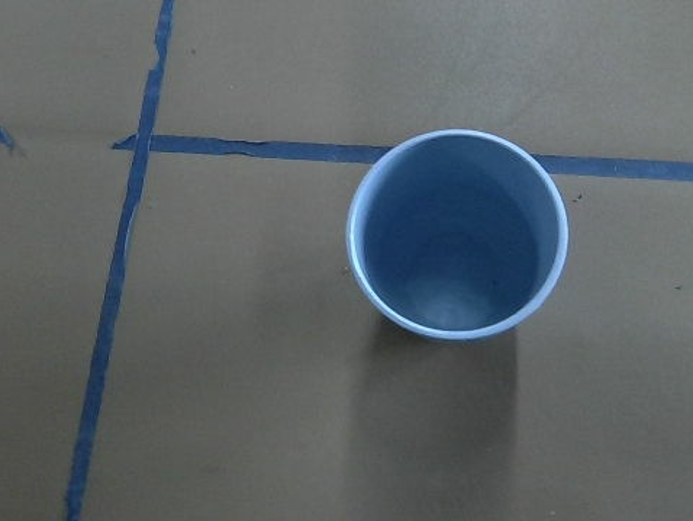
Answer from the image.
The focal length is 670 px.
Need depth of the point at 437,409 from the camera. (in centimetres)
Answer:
Estimated at 33.0cm.
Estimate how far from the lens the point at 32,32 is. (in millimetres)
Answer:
That's 411mm.
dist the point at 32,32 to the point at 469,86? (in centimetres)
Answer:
Best guess: 26.7cm.
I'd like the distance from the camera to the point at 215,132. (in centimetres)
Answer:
Around 37.9cm.
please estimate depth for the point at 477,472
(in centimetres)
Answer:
That's 32.2cm.
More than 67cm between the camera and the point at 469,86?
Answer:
No.
